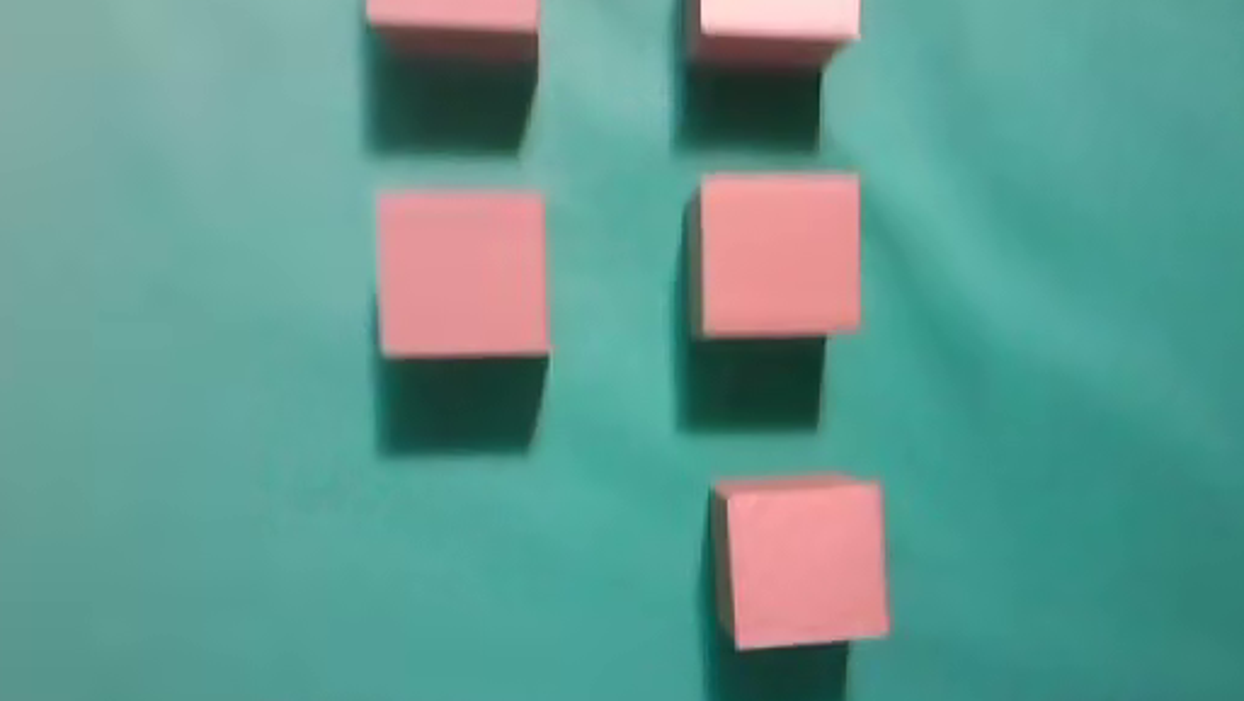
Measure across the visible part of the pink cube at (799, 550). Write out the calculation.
Actual size ≈ 3.1 cm
Opposite edges: (795, 479), (805, 644)
Size in the image = √((805 − 795)² + (644 − 479)²) = 165 px
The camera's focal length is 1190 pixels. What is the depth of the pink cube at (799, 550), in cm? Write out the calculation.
Depth = focal length × actual size / size in the image = 1190 × 3.1 / 165 = 22.4 cm
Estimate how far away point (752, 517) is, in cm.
22.3
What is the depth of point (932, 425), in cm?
25.6
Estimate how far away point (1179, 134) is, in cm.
26.3
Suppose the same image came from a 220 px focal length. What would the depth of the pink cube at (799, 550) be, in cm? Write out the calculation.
Depth = focal length × actual size / size in the image = 220 × 3.1 / 165 = 4.1 cm
